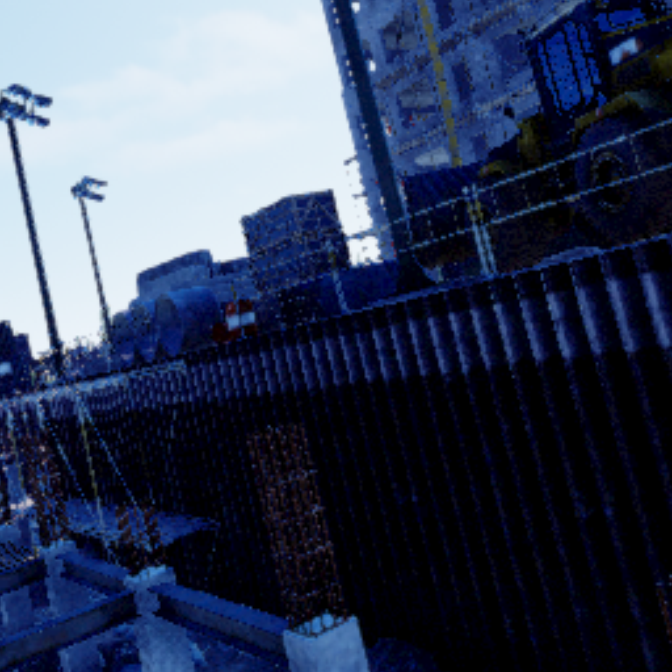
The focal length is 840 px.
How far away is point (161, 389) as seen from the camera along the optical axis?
2280 cm

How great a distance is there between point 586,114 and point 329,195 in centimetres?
653

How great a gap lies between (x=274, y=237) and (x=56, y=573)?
26.7ft

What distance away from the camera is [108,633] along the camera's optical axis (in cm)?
2224

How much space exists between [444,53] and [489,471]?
116 ft

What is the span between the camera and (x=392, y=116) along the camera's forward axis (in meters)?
48.3

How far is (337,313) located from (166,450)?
27.1ft

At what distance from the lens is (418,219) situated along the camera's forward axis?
19.2m

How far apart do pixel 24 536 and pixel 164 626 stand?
30515 millimetres

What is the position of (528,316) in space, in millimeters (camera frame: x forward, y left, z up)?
(11697, -2653, 353)

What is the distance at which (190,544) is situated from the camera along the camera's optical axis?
23.0 meters

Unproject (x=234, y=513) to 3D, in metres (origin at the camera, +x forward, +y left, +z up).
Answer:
(20.43, 2.40, -3.99)

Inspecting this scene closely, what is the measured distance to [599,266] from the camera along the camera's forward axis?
1074 cm

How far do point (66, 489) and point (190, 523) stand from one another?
433 inches

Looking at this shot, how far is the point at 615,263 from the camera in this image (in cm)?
1042

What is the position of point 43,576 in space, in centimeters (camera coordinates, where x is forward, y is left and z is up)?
(1770, 594, -470)

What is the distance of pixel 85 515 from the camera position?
26.8 meters

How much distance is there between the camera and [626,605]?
38.4 feet
